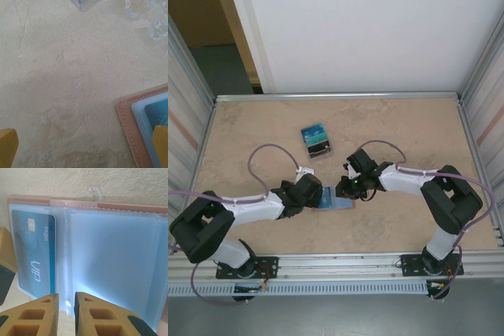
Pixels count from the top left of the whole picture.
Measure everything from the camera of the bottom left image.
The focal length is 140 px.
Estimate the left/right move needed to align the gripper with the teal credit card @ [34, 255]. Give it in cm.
3.0 cm left.
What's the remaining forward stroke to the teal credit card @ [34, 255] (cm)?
Approximately 4.3 cm.
